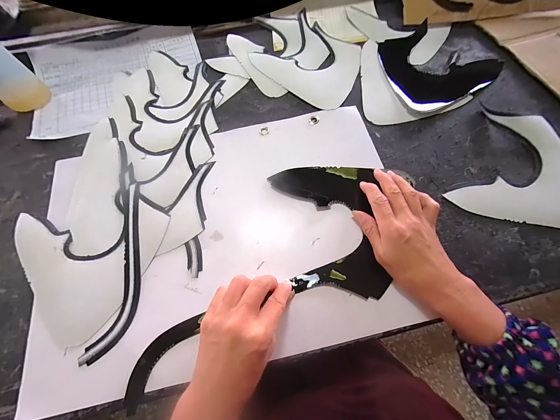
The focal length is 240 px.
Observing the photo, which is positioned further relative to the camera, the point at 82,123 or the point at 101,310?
the point at 82,123

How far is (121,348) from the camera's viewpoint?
26.1 centimetres

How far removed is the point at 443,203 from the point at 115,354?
1.427 ft

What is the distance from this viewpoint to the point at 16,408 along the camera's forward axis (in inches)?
9.63

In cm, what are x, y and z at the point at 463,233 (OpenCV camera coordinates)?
(23.2, 3.0, 30.4)

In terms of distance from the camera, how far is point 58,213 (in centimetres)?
32.4

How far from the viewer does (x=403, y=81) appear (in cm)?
39.8

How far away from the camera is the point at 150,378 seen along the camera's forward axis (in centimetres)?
25.2

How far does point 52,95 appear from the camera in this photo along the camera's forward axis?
418mm

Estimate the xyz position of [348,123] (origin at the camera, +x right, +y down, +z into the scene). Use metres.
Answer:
(0.107, -0.136, 0.375)

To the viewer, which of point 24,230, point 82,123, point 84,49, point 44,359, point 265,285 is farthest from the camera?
point 84,49

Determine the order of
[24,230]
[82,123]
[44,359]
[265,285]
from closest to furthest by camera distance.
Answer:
[265,285] < [44,359] < [24,230] < [82,123]

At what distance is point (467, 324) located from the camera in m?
0.235

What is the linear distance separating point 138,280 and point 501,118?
54.7 centimetres

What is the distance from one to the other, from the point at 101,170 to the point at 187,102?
0.168 metres

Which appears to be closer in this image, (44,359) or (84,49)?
(44,359)

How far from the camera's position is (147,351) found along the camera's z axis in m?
0.260

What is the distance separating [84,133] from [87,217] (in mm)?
148

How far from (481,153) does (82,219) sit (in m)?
0.565

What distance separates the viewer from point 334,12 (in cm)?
48.3

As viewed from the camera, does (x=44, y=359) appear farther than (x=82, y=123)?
No

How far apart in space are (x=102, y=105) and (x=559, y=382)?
66.7 centimetres

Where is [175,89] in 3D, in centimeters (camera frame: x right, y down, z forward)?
(-18.1, -20.7, 41.4)
